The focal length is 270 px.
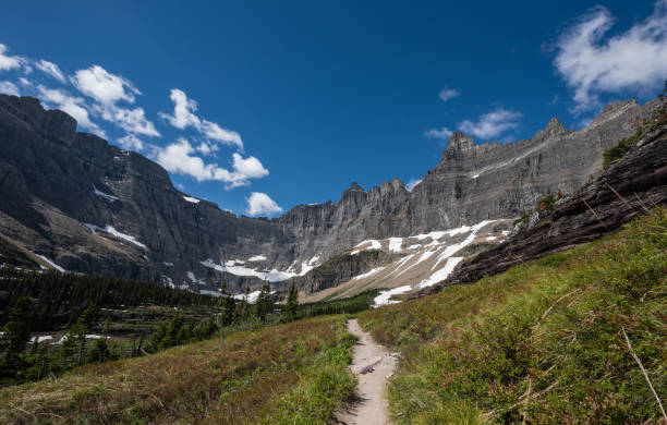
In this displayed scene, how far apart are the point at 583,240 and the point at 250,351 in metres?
22.9

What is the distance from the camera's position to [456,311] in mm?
11477

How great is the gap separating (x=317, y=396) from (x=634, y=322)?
234 inches

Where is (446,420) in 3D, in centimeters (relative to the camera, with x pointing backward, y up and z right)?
(-407, -314, 171)

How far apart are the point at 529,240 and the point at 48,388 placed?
33537 mm

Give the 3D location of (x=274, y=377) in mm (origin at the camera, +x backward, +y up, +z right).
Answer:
(-9195, -5654, -2034)

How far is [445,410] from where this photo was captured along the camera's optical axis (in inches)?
169

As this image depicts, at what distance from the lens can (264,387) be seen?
8.37 metres

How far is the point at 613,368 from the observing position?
2898 millimetres

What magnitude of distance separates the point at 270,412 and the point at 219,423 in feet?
4.44

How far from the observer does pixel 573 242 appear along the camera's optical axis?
19.3 meters

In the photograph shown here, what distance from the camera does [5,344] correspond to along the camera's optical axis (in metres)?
34.4

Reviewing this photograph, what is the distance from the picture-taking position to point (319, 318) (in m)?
26.6

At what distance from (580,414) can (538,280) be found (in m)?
7.81

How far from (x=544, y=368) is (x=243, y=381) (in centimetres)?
974

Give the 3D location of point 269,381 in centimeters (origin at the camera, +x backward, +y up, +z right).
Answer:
(-877, -554, -208)

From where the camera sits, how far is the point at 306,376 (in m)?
8.13

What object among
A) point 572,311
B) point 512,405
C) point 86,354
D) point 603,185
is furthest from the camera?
point 86,354

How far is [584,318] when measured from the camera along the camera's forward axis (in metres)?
3.79

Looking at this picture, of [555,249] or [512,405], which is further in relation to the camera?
[555,249]

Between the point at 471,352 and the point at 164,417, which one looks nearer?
the point at 471,352

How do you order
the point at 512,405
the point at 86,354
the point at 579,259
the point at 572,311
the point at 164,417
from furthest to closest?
the point at 86,354
the point at 579,259
the point at 164,417
the point at 572,311
the point at 512,405

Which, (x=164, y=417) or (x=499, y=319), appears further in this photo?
(x=164, y=417)
